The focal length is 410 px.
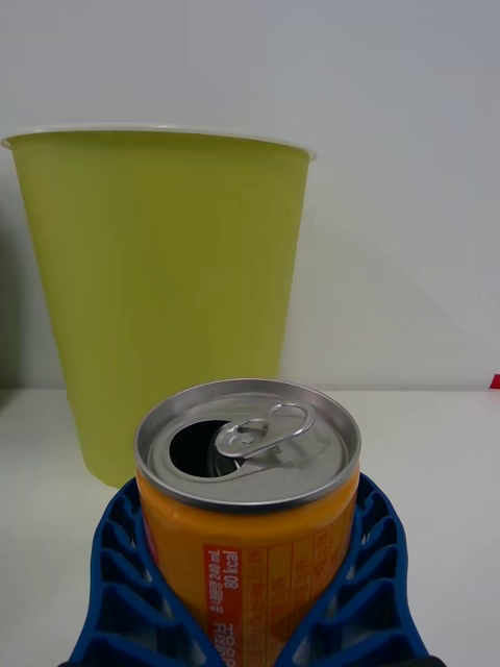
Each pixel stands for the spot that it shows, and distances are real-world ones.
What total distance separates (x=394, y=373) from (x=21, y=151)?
404mm

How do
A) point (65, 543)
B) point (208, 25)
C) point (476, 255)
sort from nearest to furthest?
1. point (65, 543)
2. point (208, 25)
3. point (476, 255)

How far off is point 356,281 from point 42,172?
306 mm

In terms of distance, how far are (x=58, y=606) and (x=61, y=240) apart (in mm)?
191

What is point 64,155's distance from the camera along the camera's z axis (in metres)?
0.201

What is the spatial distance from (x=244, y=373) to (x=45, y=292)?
141 mm

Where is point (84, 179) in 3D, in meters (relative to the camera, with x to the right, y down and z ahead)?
(-0.082, -0.077, 0.203)

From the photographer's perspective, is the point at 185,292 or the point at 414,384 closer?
the point at 185,292

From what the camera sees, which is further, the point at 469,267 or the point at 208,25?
the point at 469,267

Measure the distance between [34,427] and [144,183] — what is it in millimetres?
268

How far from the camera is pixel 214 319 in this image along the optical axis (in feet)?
0.791

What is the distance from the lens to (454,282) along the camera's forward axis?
428 mm

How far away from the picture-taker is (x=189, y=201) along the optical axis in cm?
20.8

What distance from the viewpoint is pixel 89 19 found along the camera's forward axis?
0.340 m

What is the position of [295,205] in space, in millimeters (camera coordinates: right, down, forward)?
(29, -80, 253)

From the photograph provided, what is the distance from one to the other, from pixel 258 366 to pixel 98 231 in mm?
132

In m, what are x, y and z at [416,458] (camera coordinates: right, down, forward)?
(0.139, 0.103, 0.337)

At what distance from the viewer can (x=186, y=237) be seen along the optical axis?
0.709ft

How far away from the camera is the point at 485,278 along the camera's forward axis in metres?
0.428

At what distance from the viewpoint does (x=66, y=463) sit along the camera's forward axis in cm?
31.8

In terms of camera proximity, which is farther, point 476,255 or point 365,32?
point 476,255

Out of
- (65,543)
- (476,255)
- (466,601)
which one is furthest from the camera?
(476,255)

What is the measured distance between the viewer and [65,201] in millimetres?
213
